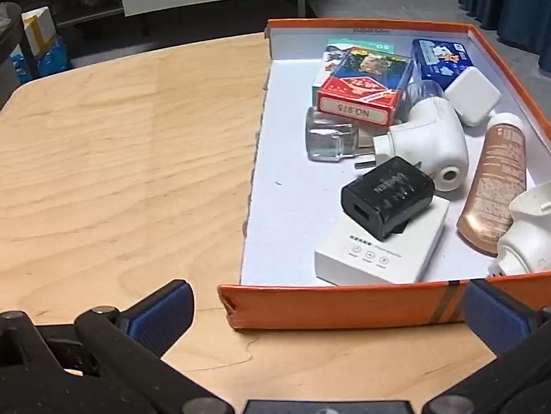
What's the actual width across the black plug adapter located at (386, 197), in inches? I'd put it at 1.9 inches.
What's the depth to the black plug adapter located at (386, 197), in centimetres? Roughly 23.8 centimetres.
